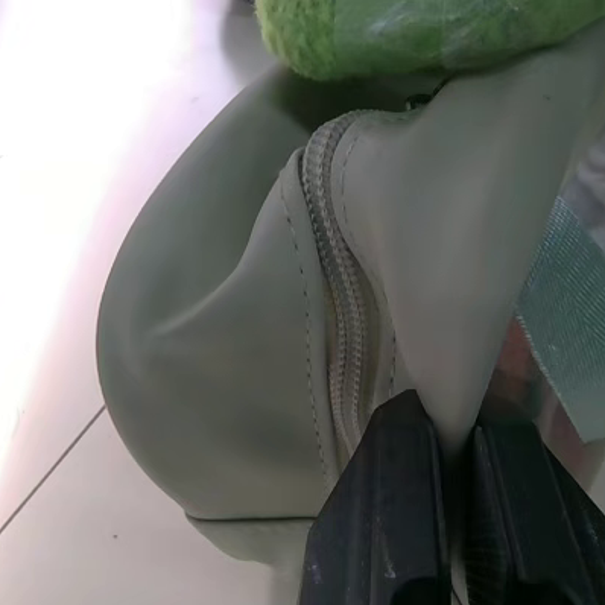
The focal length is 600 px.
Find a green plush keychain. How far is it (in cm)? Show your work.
Position in the image: (329, 38)
Endpoints: (265, 40), (561, 40)
Size in the image = 561 - 265 = 296 px
Physical size ≈ 4.9 cm
Depth = focal length * physical size / size in the image = 600 * 4.9 / 296 = 9.9 cm
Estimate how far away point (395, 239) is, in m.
0.09
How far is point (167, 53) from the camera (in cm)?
41.3
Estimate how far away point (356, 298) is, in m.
0.10
